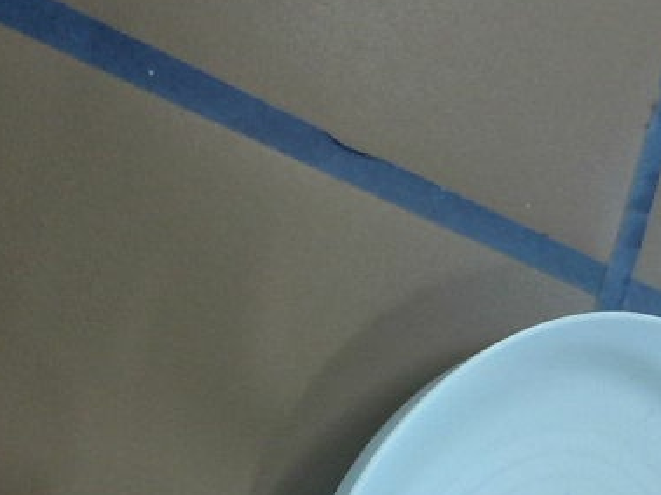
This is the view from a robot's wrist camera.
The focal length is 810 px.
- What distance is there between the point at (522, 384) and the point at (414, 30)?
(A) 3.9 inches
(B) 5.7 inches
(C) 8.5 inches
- A
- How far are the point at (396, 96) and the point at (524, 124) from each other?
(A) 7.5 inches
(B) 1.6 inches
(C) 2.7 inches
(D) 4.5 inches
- B
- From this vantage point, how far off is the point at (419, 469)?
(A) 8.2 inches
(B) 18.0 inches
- A
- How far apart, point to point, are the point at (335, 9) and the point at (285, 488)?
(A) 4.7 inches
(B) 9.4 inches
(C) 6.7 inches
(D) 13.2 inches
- A
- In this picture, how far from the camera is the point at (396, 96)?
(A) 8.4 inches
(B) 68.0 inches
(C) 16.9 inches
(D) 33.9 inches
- A
